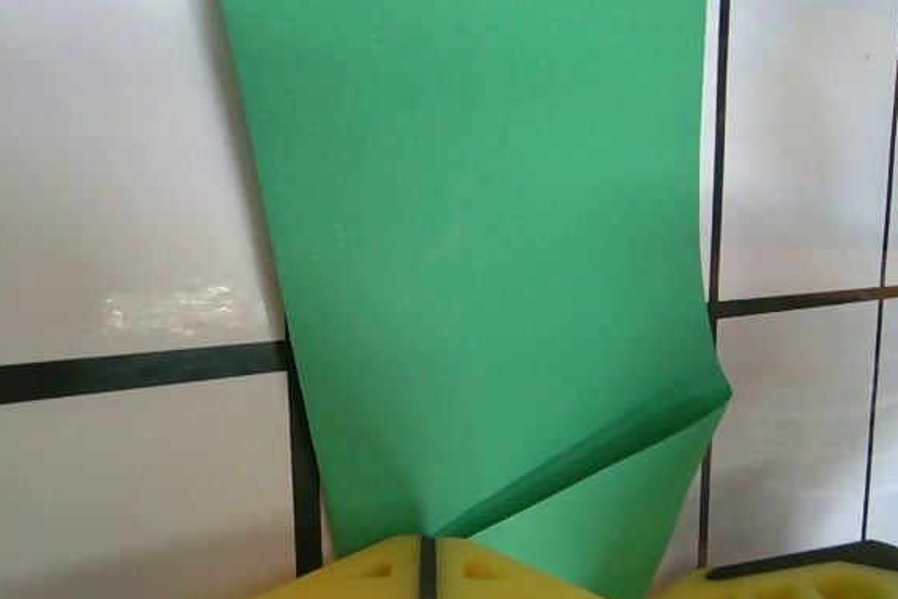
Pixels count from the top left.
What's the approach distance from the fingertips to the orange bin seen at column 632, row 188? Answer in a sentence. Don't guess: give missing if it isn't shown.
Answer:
missing
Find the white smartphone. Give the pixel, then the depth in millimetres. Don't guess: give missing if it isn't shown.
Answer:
missing
